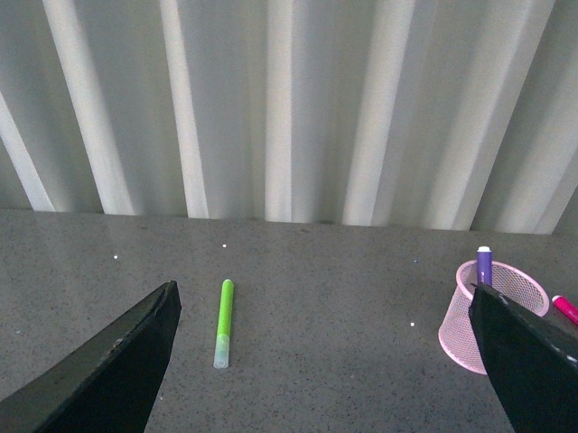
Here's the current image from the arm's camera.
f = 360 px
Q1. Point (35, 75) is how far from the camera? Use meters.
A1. 0.560 m.

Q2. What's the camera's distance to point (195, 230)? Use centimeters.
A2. 63.8 cm.

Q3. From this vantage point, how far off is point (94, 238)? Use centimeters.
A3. 60.3 cm.

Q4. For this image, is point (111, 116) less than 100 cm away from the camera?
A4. Yes.

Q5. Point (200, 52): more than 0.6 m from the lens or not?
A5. No.

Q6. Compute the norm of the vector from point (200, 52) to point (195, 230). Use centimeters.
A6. 28.9 cm.

